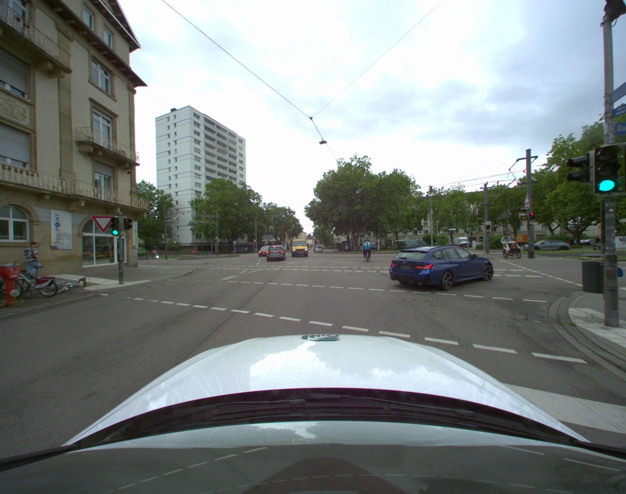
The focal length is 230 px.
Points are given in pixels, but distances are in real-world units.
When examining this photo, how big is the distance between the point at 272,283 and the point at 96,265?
49.0ft

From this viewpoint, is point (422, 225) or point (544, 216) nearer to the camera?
point (544, 216)

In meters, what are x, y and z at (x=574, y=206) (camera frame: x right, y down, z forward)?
(38.48, -5.75, 35.07)

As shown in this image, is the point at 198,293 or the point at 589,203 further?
the point at 589,203

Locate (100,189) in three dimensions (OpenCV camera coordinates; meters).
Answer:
(-15.43, -3.95, 16.66)

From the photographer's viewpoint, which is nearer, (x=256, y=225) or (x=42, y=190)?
(x=42, y=190)

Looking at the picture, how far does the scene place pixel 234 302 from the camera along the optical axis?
6544 mm

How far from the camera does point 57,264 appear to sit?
43.7 ft

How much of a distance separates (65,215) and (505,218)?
78.2 m

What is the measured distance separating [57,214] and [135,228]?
5829 mm

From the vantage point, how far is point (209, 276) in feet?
45.0

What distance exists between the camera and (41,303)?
7146mm

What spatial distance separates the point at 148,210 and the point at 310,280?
17311mm

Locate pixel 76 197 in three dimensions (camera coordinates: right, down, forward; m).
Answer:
(-14.01, -2.77, 13.60)

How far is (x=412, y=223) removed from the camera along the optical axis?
242ft

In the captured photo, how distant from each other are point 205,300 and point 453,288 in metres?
8.00

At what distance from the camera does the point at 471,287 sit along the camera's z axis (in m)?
8.06

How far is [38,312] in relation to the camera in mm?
6330

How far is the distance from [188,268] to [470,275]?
718 inches

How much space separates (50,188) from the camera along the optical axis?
12.8 metres

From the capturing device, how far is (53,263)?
13154 mm

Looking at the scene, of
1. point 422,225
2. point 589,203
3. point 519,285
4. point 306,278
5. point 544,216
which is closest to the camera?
point 519,285

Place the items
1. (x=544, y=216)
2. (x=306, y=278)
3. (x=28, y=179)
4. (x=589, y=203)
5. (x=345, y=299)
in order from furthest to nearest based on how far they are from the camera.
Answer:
1. (x=544, y=216)
2. (x=589, y=203)
3. (x=28, y=179)
4. (x=306, y=278)
5. (x=345, y=299)
